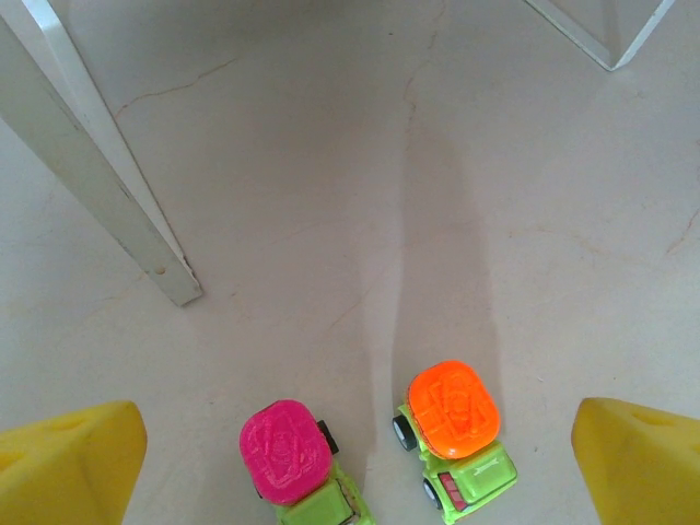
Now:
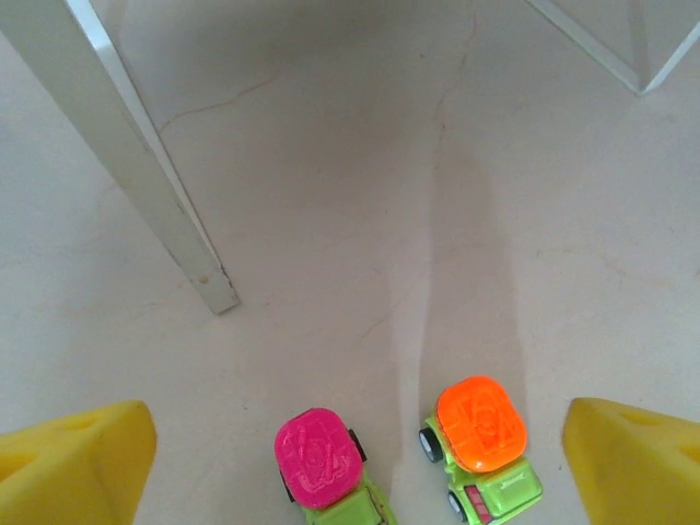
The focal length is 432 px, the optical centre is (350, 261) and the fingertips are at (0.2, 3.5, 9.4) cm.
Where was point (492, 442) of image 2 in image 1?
[465, 427]
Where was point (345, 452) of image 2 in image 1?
[312, 444]
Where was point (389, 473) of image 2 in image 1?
[363, 463]
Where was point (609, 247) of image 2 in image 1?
[582, 225]
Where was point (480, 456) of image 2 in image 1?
[453, 442]
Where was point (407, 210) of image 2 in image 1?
[377, 193]
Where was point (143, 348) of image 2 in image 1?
[102, 344]
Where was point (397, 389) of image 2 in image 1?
[369, 378]
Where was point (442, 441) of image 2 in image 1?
[415, 428]
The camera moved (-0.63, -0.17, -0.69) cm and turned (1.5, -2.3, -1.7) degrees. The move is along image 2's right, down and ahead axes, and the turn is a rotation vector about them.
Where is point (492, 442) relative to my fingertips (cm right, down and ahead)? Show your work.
In image 1: (465, 427)
Lens distortion: small, but the shift is too small to rely on once the turn is undone
Depth by eye ~ 14.0 cm
Right of the camera = (x - centre x) * depth / focal length = (492 - 350) * 14.0 / 432 = 4.6 cm
Down from the camera = (y - centre y) * depth / focal length = (442 - 261) * 14.0 / 432 = 5.9 cm
From the fingertips = (right, down, depth) - fingertips = (4.6, 5.9, 14.0) - (0.2, 3.5, 9.4) = (4.4, 2.4, 4.6) cm
Between the fingers? no
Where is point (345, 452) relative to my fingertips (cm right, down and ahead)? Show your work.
In image 1: (312, 444)
Lens distortion: small
Corrected for the turn = (312, 444) rotated by (-1.5, 2.3, 1.7) degrees = (323, 456)
Shift in x = 323 - 345 = -22 px
Pixels from centre = 323 - 350 = -27 px
Depth = (focal length * move right - pixels from centre * move ahead) / shift = (432 * (-0.63) - (-27) * (-0.69)) / (-22) = (-272.16 - 18.63) / (-22) = -290.79 / (-22) = 13.2 cm
Right of the camera = (x - centre x) * depth / focal length = (345 - 350) * 13.2 / 432 = -0.2 cm
Down from the camera = (y - centre y) * depth / focal length = (452 - 261) * 13.2 / 432 = 5.8 cm
From the fingertips = (right, down, depth) - fingertips = (-0.2, 5.8, 13.2) - (0.2, 3.5, 9.4) = (-0.4, 2.3, 3.8) cm
Between the fingers? no
